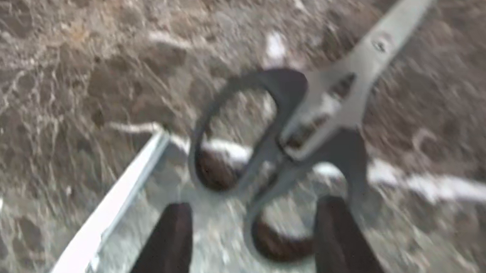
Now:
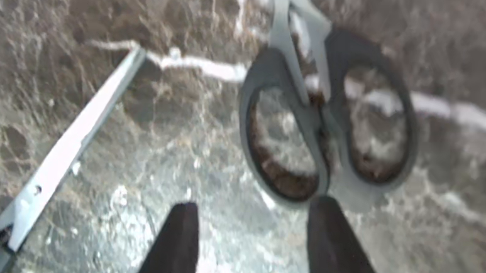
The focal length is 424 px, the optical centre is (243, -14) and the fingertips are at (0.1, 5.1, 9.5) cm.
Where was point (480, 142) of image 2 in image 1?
out of view
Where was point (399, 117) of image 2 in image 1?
[443, 204]
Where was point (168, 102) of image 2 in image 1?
[193, 189]
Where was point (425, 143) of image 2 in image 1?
[473, 233]
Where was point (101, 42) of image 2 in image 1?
[121, 125]
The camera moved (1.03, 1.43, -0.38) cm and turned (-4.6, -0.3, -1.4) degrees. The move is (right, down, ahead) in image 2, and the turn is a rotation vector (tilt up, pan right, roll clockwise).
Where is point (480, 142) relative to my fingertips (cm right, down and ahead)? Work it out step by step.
Same point in image 1: out of view, so can't triangulate
Estimated depth ≈ 13.8 cm
Right of the camera ≈ 7.7 cm
Down from the camera ≈ 4.7 cm
Offset = (right, down, depth) − fingertips = (7.7, 4.7, 13.8) − (0.1, 5.1, 9.5) = (7.6, -0.4, 4.3) cm
Between the fingers? no
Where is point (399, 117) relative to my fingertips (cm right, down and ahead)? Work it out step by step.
Same point in image 1: (443, 204)
Lens distortion: small, but non-square pixels can throw off triangulation
Estimated depth ≈ 14.4 cm
Right of the camera ≈ 5.3 cm
Down from the camera ≈ 4.1 cm
Offset = (right, down, depth) − fingertips = (5.3, 4.1, 14.4) − (0.1, 5.1, 9.5) = (5.2, -1.0, 4.9) cm
Between the fingers? no
